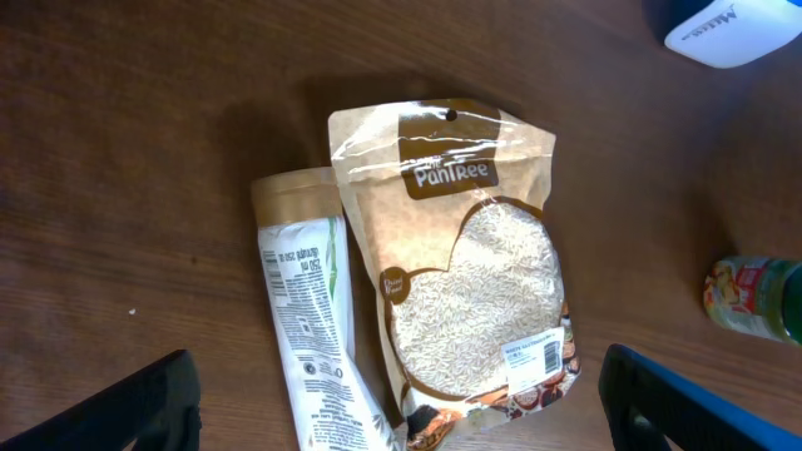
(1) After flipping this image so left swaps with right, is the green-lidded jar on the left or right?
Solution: left
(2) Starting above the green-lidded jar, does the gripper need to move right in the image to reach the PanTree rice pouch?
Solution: no
